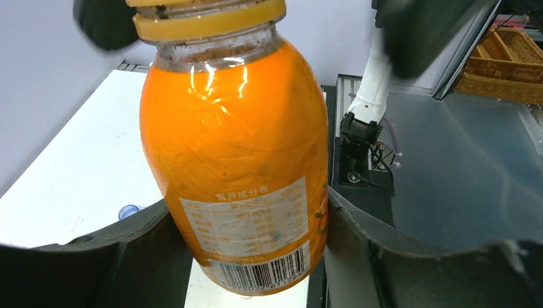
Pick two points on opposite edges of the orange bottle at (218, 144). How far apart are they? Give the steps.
True size ~ 5.5 cm
Edges: (145, 152), (327, 133)
Size in the image = sqrt((327 - 145)**2 + (152 - 133)**2) = 183 px
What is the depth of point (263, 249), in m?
0.09
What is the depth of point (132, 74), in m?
0.90
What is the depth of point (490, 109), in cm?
78.9
